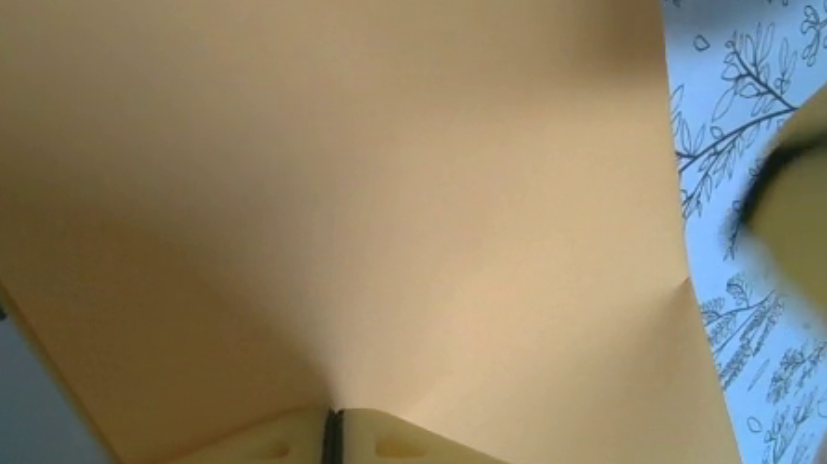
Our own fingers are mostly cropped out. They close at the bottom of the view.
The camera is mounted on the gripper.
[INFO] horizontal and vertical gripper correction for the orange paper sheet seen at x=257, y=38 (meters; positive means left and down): [+0.008, -0.053]
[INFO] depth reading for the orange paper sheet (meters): 0.073
